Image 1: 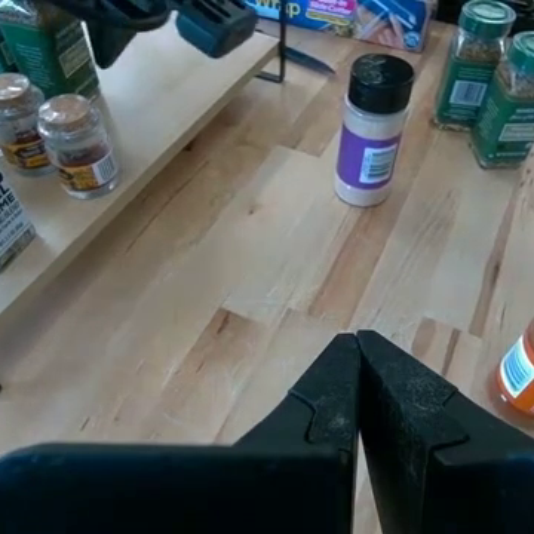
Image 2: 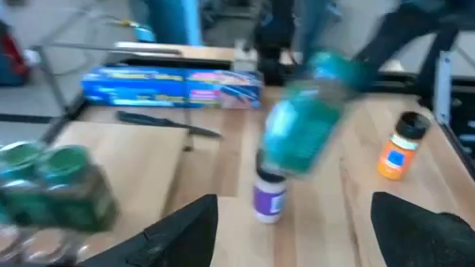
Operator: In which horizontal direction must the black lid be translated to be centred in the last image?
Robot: left
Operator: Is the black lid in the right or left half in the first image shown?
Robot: right
